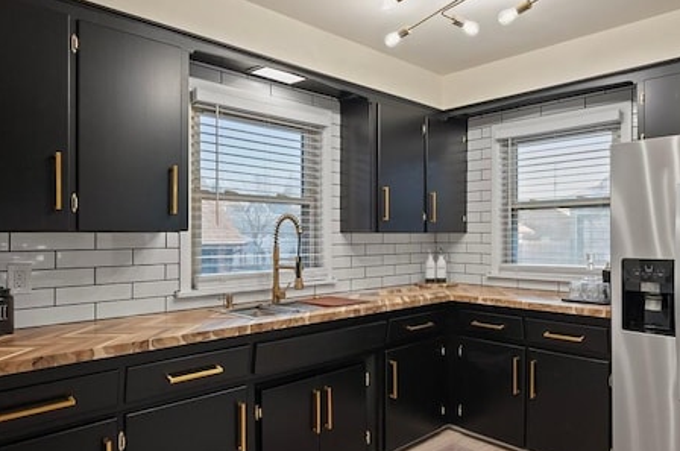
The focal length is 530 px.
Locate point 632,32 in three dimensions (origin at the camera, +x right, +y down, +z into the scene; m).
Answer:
(1.73, -1.14, 3.01)

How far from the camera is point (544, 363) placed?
296 cm

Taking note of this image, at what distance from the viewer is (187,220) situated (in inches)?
103

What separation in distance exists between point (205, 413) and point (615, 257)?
6.54ft

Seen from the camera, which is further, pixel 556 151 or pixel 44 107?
pixel 556 151

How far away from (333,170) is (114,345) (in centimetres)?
196

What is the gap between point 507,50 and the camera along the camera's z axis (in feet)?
11.6

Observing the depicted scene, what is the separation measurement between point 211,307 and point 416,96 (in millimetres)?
2111

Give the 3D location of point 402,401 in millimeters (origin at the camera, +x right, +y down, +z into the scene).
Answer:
(385, 1068, 3196)

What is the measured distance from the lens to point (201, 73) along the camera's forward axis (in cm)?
301

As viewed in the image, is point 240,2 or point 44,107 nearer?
point 44,107

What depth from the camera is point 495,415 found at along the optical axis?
3219 mm

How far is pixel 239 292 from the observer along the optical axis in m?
3.13

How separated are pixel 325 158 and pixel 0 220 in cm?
195

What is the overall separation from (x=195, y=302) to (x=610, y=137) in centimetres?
278

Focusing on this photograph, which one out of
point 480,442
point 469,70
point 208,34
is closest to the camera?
point 208,34

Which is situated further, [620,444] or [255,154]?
[255,154]

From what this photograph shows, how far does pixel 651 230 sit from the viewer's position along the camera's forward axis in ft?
7.52

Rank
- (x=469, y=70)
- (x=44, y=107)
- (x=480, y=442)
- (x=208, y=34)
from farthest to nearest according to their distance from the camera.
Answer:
(x=469, y=70)
(x=480, y=442)
(x=208, y=34)
(x=44, y=107)

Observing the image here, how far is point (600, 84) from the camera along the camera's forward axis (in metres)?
3.14

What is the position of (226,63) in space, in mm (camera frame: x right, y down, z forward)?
(-604, -881, 2995)

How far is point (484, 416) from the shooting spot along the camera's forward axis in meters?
3.28

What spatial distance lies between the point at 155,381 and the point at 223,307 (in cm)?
86
